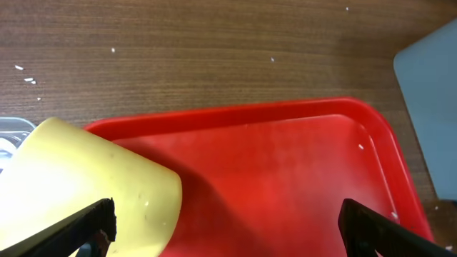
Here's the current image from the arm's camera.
**For alignment with the yellow cup at pixel <70, 170>, how much vertical motion in the tool frame does the gripper need in millimeters?**
8 mm up in the tool frame.

**Report the depth value at the yellow cup at pixel <70, 170>. Give it in millimeters.**
106 mm from the camera.

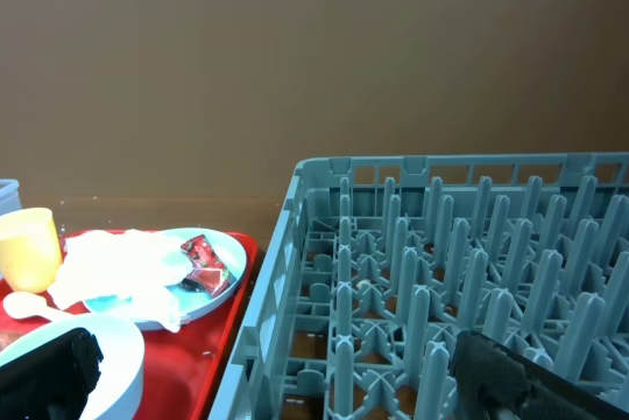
**Report the depth value at the red snack wrapper at pixel <210, 274>. Give it in millimeters.**
426 mm from the camera.

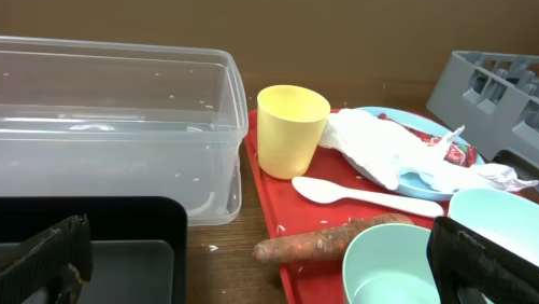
**Report the depth value at the small pale blue bowl at pixel <413, 187>. Give it in millimeters.**
392 mm from the camera.

